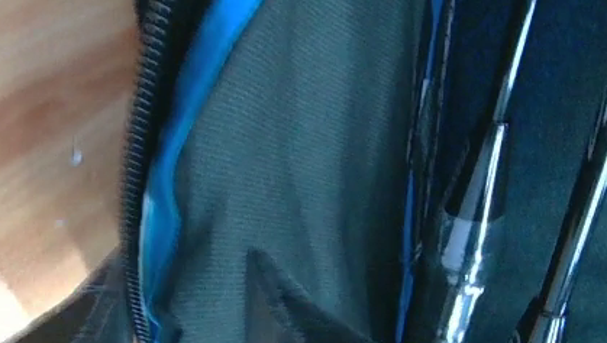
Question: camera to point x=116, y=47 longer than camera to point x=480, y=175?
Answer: No.

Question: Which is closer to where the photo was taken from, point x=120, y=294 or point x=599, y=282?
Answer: Point x=120, y=294.

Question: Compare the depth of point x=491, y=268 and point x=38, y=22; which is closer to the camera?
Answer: Point x=38, y=22, it seems.

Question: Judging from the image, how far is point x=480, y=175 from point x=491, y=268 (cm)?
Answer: Best guess: 3.1 centimetres.

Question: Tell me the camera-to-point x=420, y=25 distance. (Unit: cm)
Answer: About 18.1 centimetres.

